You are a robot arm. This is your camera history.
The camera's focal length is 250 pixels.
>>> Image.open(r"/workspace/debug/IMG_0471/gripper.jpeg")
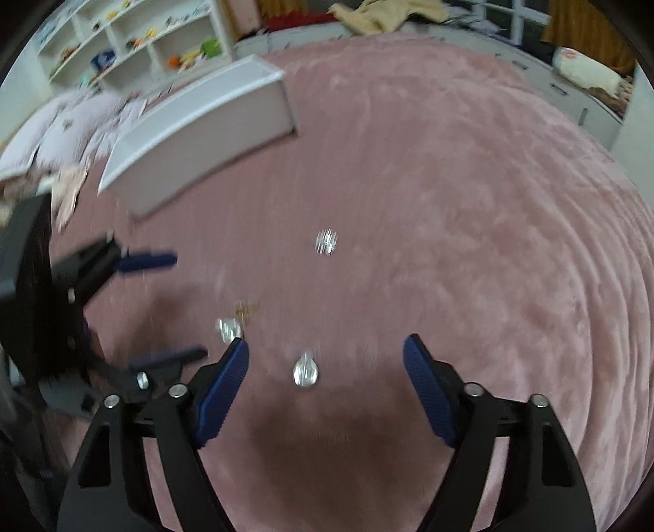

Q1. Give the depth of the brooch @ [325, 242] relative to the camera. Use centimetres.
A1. 23.2 cm.

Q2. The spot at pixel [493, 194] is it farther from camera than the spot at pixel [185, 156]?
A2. No.

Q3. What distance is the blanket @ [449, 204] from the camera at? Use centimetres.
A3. 23.0 cm.

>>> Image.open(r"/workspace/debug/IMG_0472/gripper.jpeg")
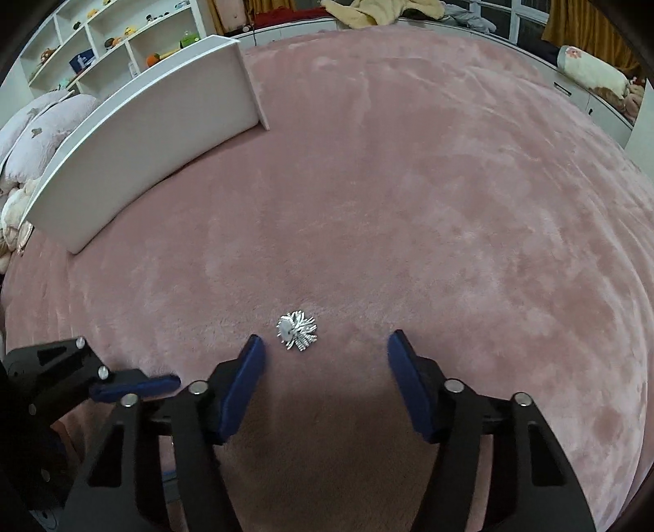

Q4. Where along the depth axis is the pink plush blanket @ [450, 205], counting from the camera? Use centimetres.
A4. 14.1 cm.

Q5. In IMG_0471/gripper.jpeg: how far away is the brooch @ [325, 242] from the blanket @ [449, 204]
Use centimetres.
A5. 13.4 cm.

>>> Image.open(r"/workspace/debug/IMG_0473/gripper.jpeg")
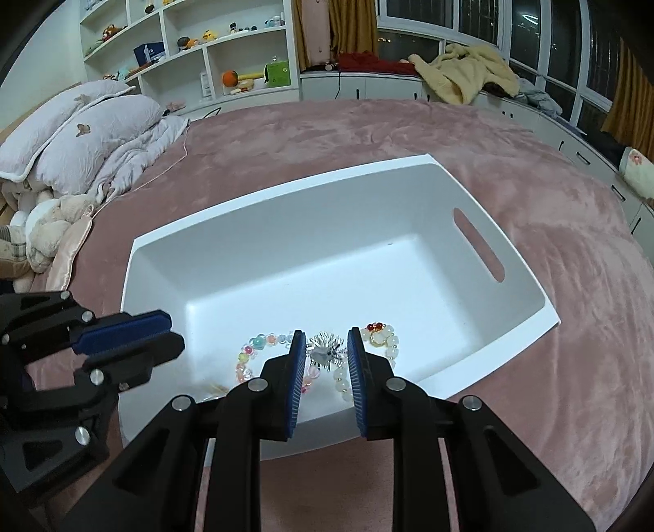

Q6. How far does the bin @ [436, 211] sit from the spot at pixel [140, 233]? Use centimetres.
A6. 40.3 cm.

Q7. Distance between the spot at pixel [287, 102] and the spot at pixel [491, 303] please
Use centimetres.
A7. 101.1 cm.

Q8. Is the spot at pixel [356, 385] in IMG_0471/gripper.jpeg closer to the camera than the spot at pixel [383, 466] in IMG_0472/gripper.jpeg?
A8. No.

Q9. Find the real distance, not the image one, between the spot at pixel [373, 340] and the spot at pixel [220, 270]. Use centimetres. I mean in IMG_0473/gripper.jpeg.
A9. 15.9 cm.

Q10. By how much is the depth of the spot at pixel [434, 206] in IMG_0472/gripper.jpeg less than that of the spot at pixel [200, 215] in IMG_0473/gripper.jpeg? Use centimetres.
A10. 4.4 cm.

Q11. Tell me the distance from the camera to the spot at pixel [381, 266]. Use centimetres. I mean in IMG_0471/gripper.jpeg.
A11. 21.2 cm.

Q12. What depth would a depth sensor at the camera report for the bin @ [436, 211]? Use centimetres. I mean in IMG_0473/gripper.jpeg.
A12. 22.8 cm.

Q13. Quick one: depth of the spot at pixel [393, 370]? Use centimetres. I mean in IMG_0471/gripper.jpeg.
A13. 16.3 cm.

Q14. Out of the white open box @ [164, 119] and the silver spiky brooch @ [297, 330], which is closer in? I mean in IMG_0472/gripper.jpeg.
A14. The silver spiky brooch.

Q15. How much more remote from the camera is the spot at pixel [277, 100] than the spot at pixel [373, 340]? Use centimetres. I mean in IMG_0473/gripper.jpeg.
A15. 67.2 cm.

